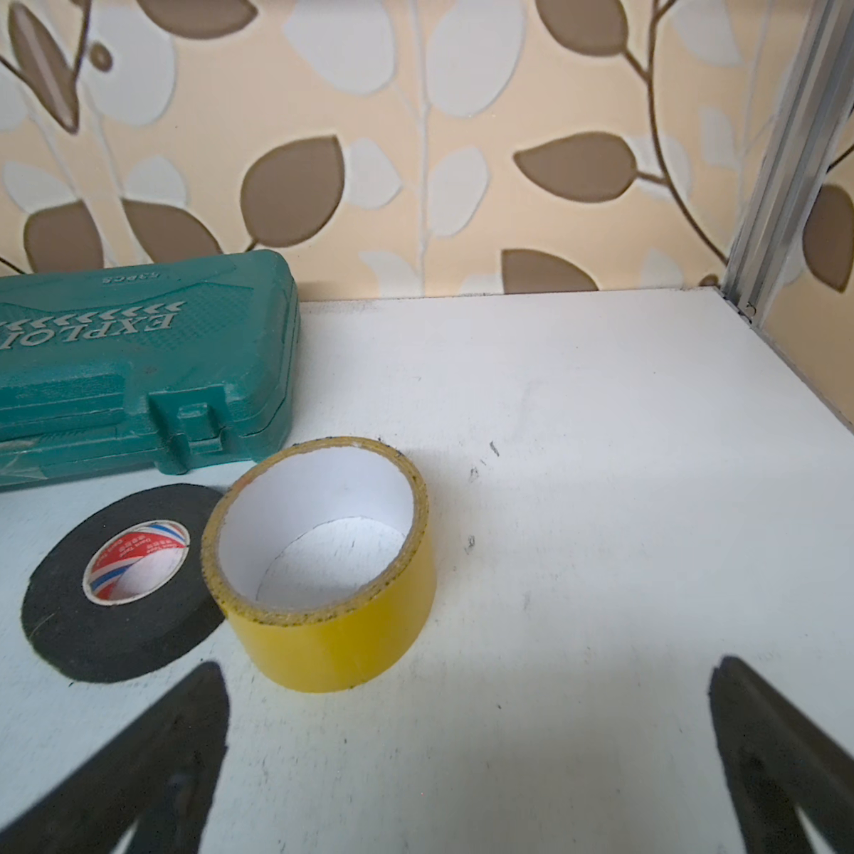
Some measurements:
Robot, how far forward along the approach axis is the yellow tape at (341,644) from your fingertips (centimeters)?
6.1 centimeters from the fingertips.
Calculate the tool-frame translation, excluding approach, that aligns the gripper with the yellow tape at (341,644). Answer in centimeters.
You'd move 4.4 centimeters to the left and 6.1 centimeters down.
